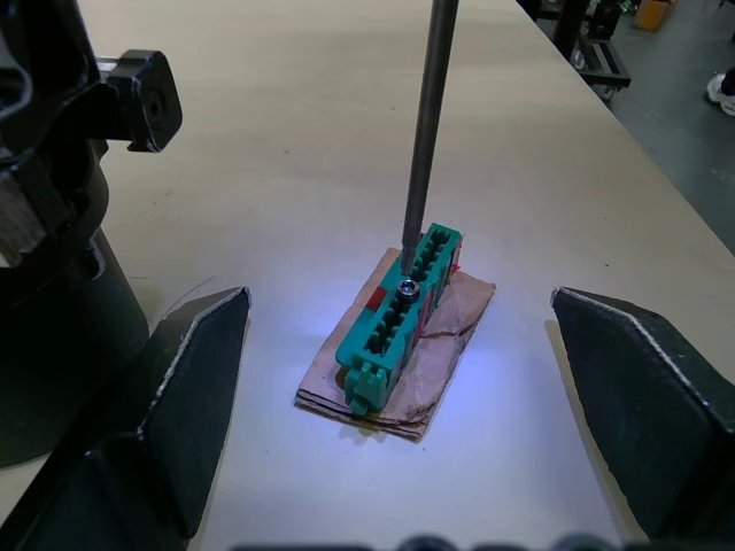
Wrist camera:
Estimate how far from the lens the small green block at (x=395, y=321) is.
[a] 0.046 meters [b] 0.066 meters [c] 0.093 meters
c
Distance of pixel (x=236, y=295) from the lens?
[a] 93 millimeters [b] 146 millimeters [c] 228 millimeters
a
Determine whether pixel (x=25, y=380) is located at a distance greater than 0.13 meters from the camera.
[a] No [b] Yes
a
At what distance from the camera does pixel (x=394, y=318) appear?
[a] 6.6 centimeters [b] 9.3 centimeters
b
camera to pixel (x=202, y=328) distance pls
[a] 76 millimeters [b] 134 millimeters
a
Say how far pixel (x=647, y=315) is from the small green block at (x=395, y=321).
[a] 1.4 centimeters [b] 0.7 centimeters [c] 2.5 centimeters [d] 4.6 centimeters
d
